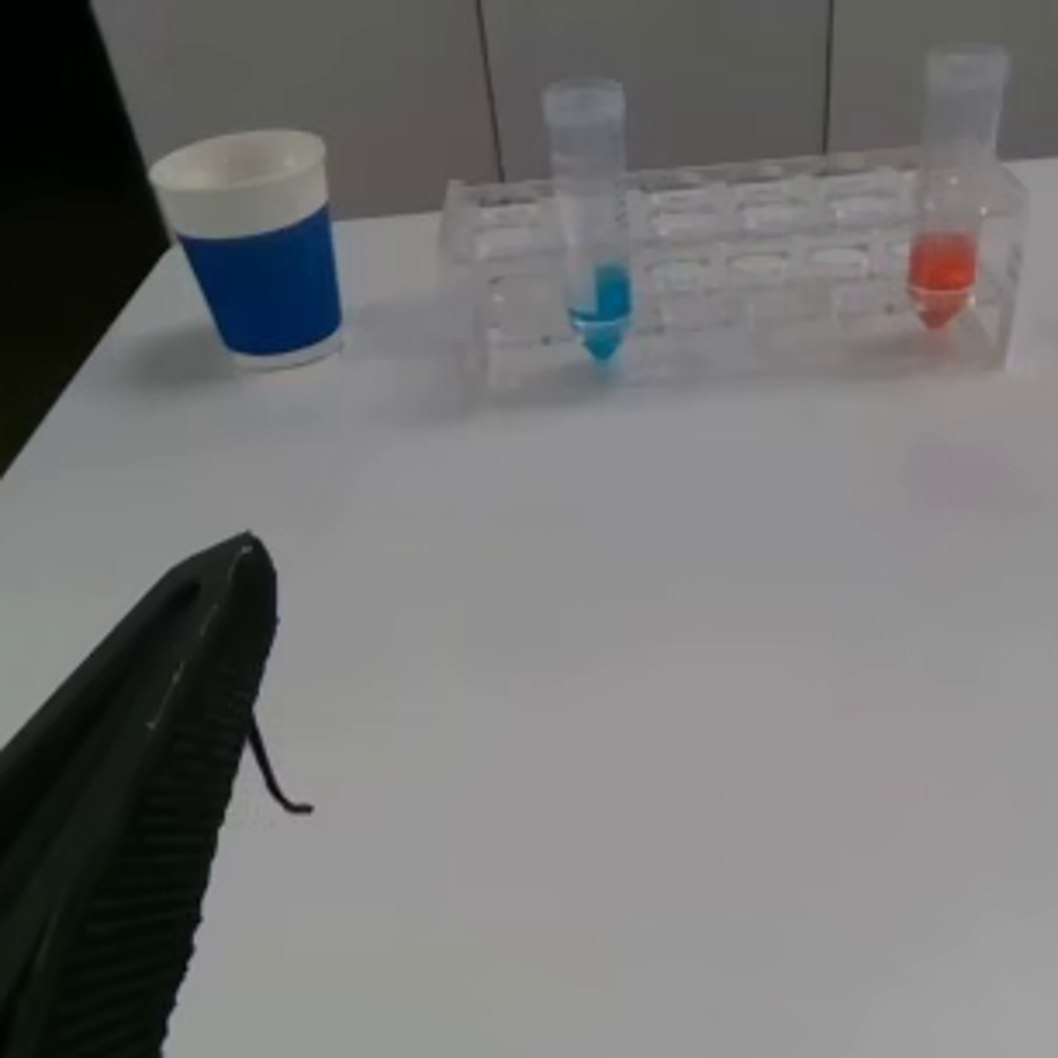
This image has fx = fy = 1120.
Suppose someone at the camera is told the blue test tube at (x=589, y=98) is rightward of the blue-banded paper cup. Were they told the truth?

yes

Suppose the blue test tube is to be moved into the blue-banded paper cup's column of the photo. Is the needed shift toward the left?

yes

